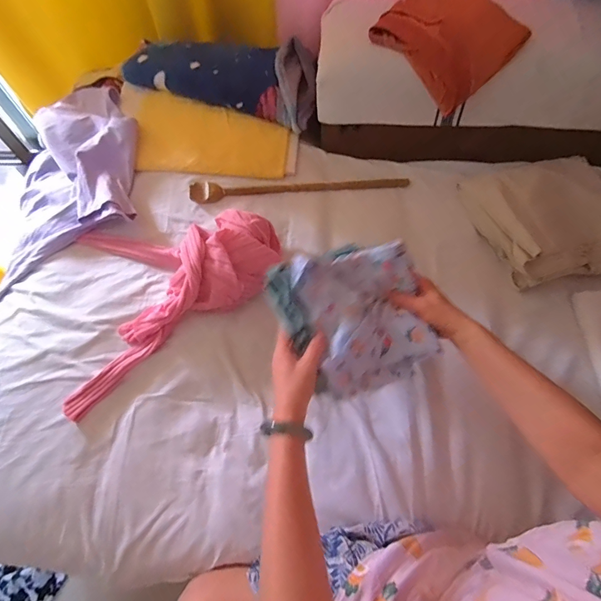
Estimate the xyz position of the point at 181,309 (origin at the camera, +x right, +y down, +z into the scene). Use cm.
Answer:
(-19.5, 1.4, 59.4)

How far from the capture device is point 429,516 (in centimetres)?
55.5

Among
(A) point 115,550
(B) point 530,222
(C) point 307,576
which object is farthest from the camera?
(B) point 530,222

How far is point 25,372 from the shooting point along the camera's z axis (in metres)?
0.603

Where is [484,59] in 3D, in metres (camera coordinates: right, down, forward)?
(0.330, -0.431, 0.649)

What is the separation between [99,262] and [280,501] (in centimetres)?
54.0

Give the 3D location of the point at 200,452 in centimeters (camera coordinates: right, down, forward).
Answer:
(-15.8, 24.1, 57.4)

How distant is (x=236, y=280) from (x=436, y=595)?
0.520 metres

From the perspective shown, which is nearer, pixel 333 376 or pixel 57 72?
pixel 333 376

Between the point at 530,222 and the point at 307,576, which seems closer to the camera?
the point at 307,576

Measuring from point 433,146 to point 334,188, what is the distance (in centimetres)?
23.1

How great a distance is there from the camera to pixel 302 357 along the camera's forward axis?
479mm

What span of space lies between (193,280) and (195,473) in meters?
0.304

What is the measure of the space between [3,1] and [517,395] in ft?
4.051

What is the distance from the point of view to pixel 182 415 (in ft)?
1.936

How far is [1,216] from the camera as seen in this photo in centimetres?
141.3

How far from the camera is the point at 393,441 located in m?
0.592

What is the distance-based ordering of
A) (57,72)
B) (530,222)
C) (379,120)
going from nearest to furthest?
(530,222) < (379,120) < (57,72)

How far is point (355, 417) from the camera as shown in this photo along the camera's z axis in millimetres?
599

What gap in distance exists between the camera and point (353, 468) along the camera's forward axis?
0.572 metres

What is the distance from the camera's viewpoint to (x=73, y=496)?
542mm

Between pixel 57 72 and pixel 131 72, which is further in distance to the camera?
pixel 57 72

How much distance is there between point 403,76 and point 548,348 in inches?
22.97
